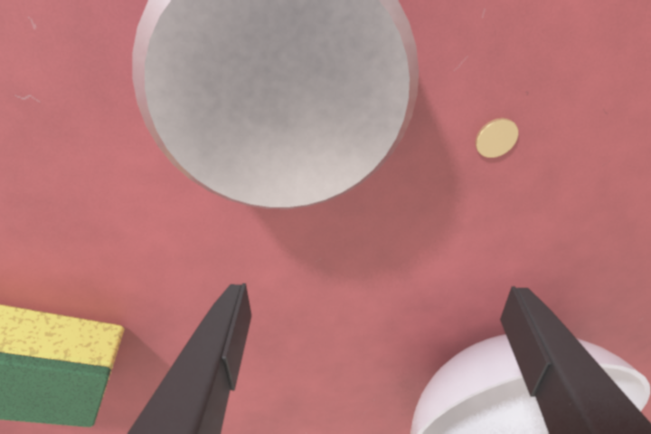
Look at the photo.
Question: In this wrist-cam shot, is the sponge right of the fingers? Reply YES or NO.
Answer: NO.

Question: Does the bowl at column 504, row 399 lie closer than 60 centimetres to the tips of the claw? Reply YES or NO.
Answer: YES.

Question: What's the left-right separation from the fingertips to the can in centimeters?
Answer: Left: 3.0 centimetres.

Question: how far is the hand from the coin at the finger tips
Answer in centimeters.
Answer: About 10.4 centimetres.

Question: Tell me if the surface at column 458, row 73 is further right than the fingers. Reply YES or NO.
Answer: YES.

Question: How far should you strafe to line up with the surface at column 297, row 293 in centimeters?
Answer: Left: 3.3 centimetres.

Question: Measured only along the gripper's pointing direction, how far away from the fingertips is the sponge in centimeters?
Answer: About 3.0 centimetres.

